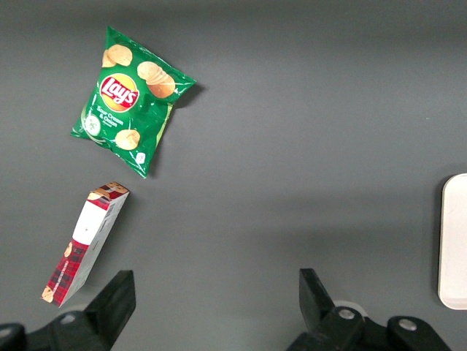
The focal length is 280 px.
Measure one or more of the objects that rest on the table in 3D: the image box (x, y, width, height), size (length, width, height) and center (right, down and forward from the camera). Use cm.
green chip bag: [71, 27, 125, 151], [19.6, 16.5, 7.9], [-18.6, -12.6, 50.5] cm
red cookie box: [42, 182, 88, 125], [23.5, 4.9, 9.5], [-27.3, 12.7, 54.1] cm

